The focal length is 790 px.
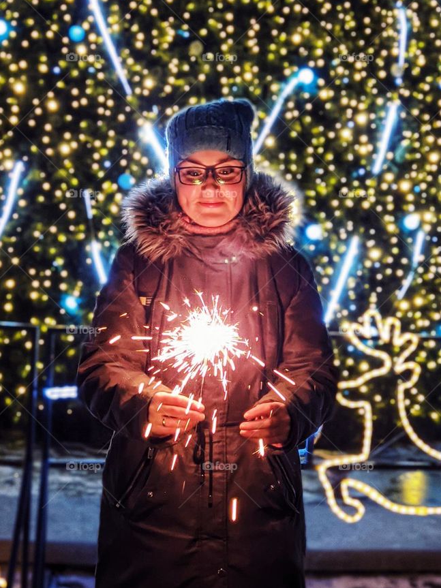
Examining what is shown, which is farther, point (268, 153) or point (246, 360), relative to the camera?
point (268, 153)

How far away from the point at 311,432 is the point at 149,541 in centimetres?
61

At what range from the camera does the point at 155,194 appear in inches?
107

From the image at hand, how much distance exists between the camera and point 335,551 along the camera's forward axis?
504 centimetres

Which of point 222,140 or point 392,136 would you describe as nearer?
point 222,140

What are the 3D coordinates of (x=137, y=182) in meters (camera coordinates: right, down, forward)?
(-0.74, -0.99, 6.97)

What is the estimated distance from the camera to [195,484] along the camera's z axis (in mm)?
2389

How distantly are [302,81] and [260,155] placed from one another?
30.2 inches

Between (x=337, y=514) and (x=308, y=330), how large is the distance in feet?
10.1

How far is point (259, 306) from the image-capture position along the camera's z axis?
8.45ft

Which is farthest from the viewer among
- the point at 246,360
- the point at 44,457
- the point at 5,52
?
the point at 5,52

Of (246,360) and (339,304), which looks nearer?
(246,360)

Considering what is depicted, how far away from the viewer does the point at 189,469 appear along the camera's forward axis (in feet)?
7.89

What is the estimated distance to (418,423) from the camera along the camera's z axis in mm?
7600

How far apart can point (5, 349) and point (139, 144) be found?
2.20 m

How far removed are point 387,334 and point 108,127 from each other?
3.23 meters

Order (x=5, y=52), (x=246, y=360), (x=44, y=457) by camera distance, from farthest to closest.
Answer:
1. (x=5, y=52)
2. (x=44, y=457)
3. (x=246, y=360)

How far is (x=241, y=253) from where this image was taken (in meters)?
2.60

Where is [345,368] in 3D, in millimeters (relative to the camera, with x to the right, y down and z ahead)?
(1124, 669, 7122)

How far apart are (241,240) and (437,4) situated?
5.61m

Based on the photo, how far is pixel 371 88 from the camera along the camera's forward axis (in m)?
7.12

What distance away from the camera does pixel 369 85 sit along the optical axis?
7.11 m

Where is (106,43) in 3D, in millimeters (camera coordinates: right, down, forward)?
(-1008, -2216, 6945)
